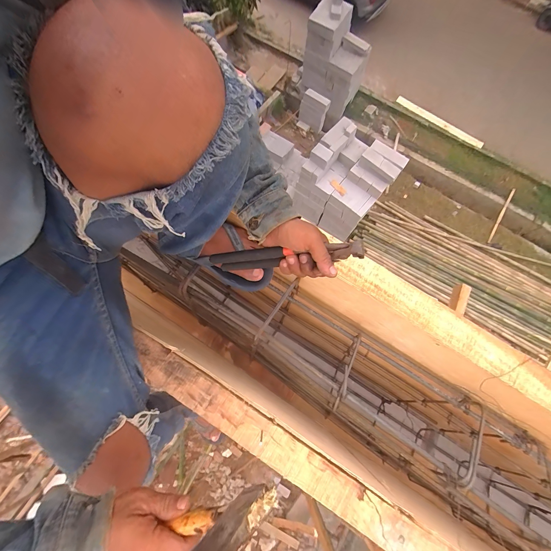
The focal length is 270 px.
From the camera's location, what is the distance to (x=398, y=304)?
454 mm

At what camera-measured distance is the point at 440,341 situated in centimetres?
44.1

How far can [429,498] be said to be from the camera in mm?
811

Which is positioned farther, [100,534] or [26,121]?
[100,534]

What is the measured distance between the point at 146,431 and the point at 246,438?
15.8 centimetres

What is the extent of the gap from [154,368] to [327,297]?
1.124ft

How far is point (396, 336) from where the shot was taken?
1.699 feet

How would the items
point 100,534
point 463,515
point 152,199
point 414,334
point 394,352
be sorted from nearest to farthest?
point 152,199
point 100,534
point 414,334
point 394,352
point 463,515

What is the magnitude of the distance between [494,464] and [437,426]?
145mm

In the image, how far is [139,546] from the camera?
10.12 inches

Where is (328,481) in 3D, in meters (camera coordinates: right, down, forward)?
(0.082, 0.314, 0.413)

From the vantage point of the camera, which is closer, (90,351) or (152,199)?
(152,199)

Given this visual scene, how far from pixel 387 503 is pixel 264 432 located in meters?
0.211

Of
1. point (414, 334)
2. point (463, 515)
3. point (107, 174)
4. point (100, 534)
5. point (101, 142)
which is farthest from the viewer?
point (463, 515)

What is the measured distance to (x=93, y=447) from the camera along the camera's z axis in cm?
36.2

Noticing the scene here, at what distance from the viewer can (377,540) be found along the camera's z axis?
0.391 m

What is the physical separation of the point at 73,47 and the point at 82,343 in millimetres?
350

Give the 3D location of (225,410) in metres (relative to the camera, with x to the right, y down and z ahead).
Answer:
(-0.081, 0.220, 0.440)

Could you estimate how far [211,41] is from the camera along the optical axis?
0.549ft

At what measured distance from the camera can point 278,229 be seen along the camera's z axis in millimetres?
336

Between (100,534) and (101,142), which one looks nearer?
(101,142)

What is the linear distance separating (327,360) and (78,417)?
639mm

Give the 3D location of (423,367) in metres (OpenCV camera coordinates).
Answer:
(0.293, 0.183, 0.537)
